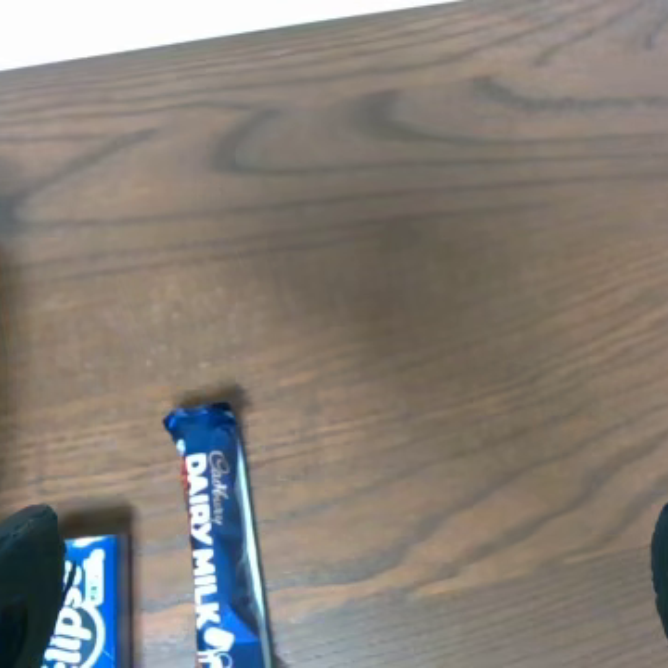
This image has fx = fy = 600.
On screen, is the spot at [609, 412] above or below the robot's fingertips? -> above
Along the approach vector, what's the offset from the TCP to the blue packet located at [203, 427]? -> 171 millimeters
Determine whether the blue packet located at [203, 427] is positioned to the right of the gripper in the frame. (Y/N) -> N
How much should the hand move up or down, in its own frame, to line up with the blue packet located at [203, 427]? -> 91 millimeters down
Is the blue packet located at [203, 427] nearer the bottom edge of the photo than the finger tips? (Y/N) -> N
